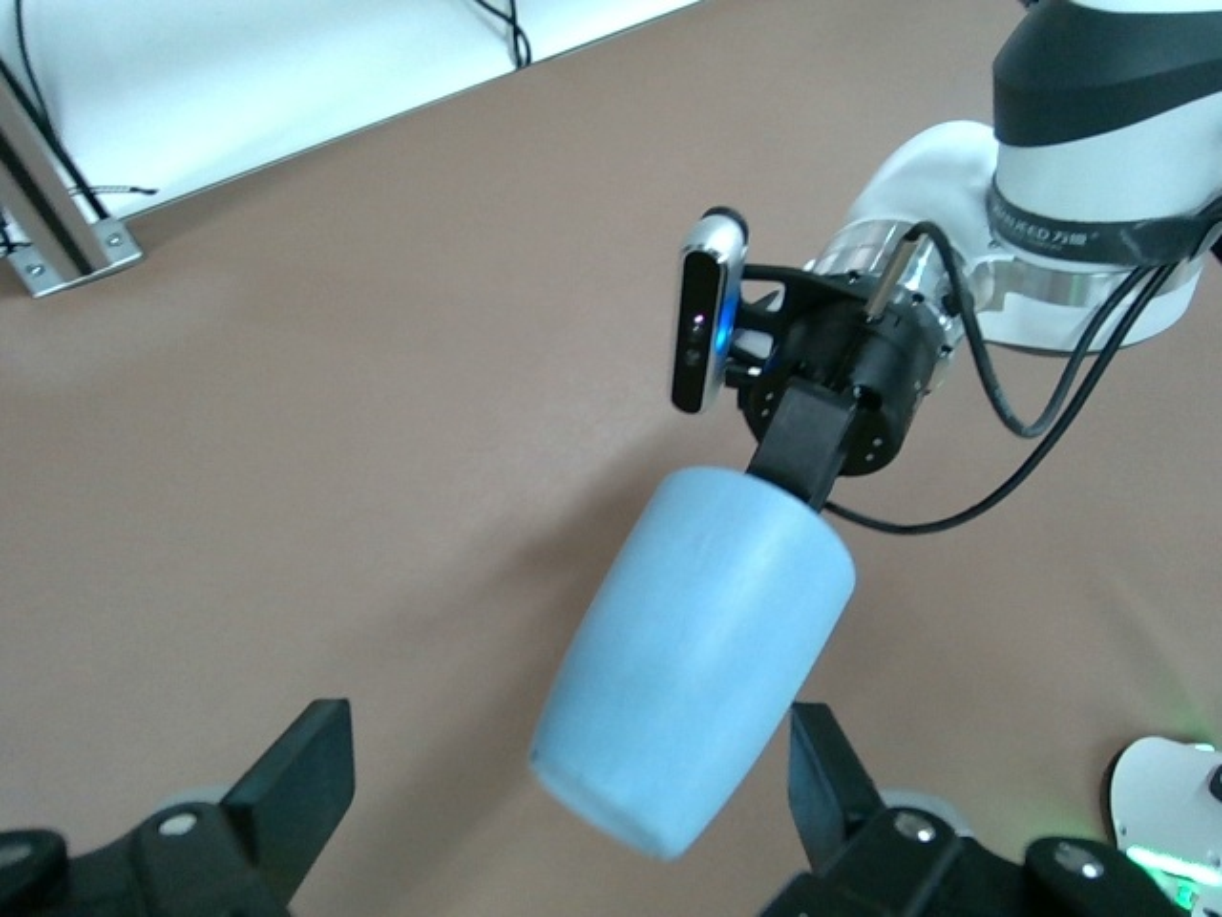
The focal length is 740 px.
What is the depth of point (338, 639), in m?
0.562
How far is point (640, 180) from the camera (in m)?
0.771
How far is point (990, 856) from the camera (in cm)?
10.7
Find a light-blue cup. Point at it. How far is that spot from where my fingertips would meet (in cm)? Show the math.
Where the fingertips would meet: pixel (570, 746), depth ≈ 16.4 cm
Light-blue cup: pixel (728, 587), depth ≈ 18.8 cm
Forward = object depth - fingertip depth = 18.8 - 16.4 = 2.4 cm
Right of the fingertips ≈ 3.9 cm
Down from the fingertips ≈ -3.2 cm
Total distance = √(forward² + right² + down²) = √(2.4² + 3.9² + (-3.2)²) = 5.6 cm
